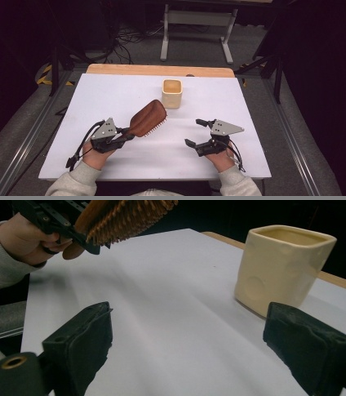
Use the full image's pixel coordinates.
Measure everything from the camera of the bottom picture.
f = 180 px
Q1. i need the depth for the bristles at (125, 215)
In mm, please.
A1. 164 mm

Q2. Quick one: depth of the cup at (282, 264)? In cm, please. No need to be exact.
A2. 20 cm

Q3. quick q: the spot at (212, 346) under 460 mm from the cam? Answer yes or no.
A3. yes

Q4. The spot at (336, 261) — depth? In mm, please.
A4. 1308 mm

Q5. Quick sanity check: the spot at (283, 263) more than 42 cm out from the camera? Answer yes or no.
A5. no

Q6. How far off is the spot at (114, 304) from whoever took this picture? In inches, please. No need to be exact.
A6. 11 in

